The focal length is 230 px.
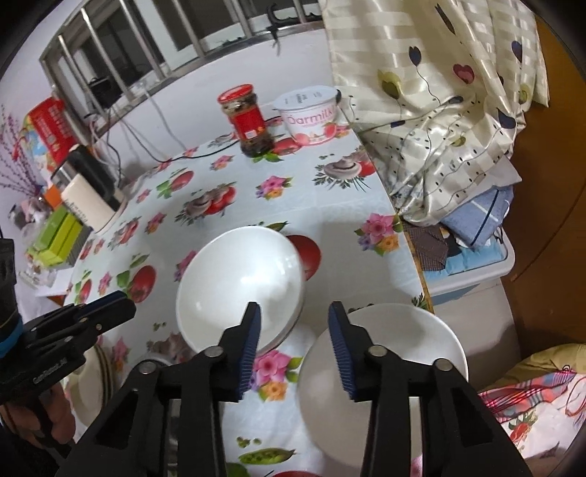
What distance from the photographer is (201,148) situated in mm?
509

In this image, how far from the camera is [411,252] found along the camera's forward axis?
20.4 centimetres

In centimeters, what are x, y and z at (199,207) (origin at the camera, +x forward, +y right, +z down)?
(35.8, -15.9, -7.3)

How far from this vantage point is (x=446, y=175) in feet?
1.125

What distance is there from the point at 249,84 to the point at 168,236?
290mm

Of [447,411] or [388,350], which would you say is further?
[388,350]

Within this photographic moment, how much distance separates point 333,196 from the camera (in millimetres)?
285

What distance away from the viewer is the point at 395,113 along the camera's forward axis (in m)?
0.389

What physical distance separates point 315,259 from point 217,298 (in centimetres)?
11.0

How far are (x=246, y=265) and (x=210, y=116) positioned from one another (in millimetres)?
585

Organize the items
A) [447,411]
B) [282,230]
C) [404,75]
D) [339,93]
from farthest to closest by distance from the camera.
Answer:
1. [339,93]
2. [404,75]
3. [282,230]
4. [447,411]

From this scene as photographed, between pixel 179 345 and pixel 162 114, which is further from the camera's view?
pixel 162 114

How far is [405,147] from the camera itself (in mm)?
383

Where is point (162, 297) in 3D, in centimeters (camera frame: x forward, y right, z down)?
(27.0, -17.9, 6.5)

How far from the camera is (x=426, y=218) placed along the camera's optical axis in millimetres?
421

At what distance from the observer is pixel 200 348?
144 millimetres

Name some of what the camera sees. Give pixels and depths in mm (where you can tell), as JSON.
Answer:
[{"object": "larger white bowl", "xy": [241, 283], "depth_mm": 183}, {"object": "tabletop", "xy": [226, 228]}]

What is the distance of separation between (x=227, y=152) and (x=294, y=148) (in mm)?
163
